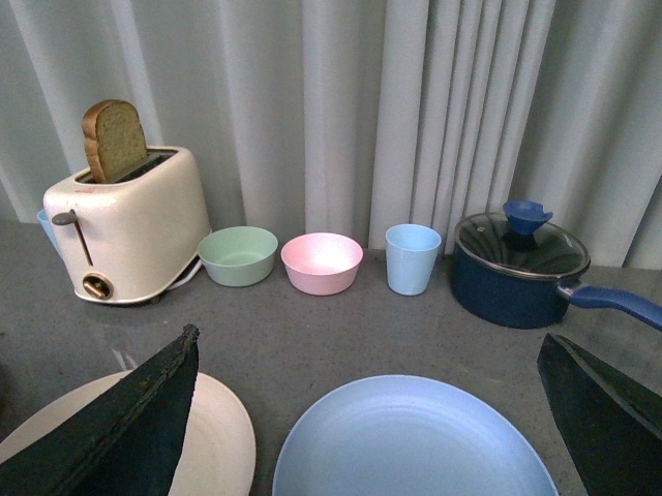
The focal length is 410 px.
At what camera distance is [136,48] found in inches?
22.22

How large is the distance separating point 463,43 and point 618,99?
226 mm

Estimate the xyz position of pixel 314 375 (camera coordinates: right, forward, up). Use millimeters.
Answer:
(-18, 455, -136)

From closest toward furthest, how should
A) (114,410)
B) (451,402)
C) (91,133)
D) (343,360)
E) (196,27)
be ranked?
(114,410), (451,402), (343,360), (91,133), (196,27)

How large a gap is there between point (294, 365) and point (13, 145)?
0.634 meters

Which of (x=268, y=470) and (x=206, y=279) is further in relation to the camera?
(x=206, y=279)

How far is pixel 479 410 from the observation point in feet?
1.277

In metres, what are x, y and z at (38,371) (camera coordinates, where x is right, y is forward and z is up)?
(-0.328, 0.458, -0.133)

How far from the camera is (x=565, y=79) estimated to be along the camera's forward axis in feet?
1.761

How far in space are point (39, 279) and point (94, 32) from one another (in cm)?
37.4

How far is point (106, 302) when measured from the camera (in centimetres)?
53.0

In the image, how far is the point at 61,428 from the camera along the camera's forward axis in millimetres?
66

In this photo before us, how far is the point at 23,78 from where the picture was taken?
642mm

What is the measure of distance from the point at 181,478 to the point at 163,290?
0.924ft

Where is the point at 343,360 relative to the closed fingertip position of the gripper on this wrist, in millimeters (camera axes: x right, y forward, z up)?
(7, 375, -101)

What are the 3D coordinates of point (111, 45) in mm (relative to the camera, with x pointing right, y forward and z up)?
(-323, 599, 305)

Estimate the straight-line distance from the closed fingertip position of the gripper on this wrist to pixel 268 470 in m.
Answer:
0.319

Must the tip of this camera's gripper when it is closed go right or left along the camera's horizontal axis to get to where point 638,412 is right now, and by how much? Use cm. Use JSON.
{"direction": "right", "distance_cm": 4.6}

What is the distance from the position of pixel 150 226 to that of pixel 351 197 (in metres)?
0.301

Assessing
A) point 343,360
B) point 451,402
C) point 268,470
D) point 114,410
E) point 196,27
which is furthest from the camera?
point 196,27

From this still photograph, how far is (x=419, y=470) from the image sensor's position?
35.8 cm

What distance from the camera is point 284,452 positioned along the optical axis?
1.115ft

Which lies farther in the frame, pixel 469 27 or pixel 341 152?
pixel 341 152

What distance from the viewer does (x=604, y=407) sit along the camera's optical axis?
0.259 feet

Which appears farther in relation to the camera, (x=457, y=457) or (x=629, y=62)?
(x=629, y=62)

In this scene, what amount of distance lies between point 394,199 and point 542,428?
0.358 meters

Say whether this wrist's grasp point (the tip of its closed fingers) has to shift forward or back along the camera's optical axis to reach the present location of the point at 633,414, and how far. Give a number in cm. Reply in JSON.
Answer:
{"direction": "back", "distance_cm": 2.8}
